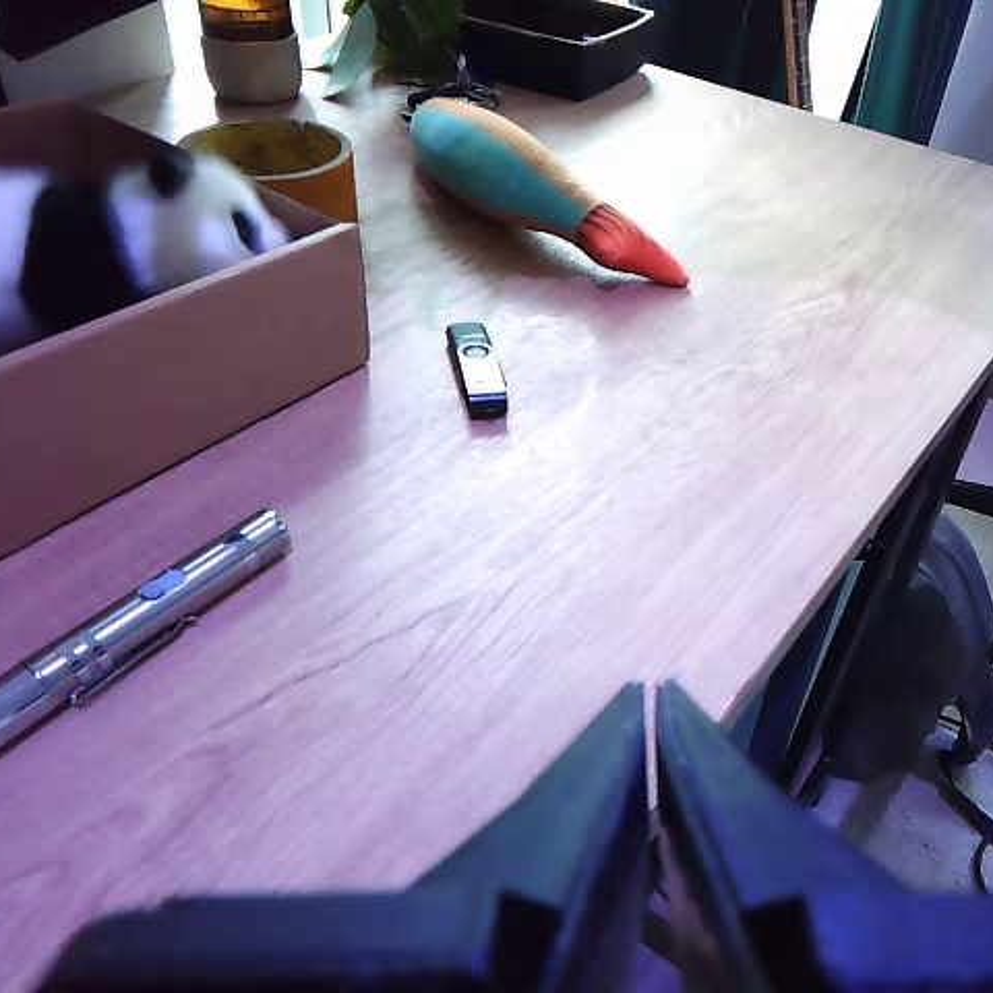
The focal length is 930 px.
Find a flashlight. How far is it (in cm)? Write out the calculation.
Location: (123, 629)
Edge pixels: (110, 609), (141, 657)
Apparent size = sqrt((141 - 110)^2 + (657 - 609)^2) = 57 px
True size ≈ 1.8 cm
Depth = focal length * true size / apparent size = 930 * 1.8 / 57 = 29.4 cm
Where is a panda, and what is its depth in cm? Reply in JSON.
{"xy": [110, 238], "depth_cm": 36.5}
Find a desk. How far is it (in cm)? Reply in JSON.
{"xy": [646, 458], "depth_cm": 40.0}
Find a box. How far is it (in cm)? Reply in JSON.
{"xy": [147, 383], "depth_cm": 33.7}
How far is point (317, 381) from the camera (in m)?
0.409
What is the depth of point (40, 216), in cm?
36.0
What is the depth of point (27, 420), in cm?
30.6
